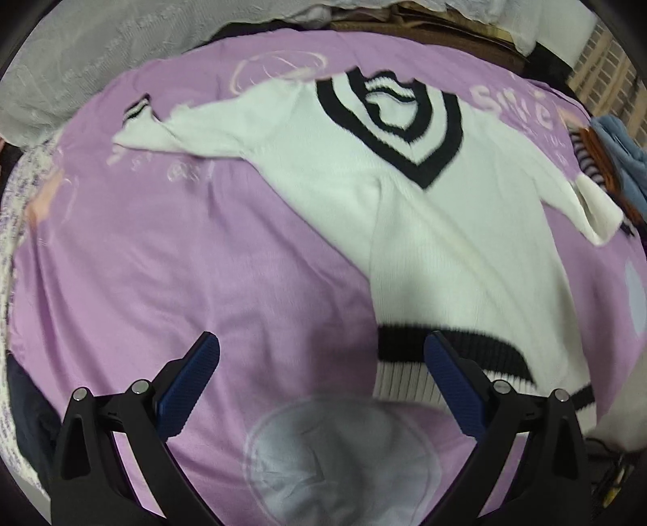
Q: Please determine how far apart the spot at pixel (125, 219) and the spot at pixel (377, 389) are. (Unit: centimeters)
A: 27.4 centimeters
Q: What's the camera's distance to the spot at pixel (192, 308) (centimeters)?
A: 16.9 centimeters
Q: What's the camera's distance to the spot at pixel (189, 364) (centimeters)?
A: 7.8 centimeters
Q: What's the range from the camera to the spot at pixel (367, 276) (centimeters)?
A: 17.8 centimeters
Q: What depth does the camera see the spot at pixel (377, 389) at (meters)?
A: 0.150 meters
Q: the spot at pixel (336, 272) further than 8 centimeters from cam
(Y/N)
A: Y
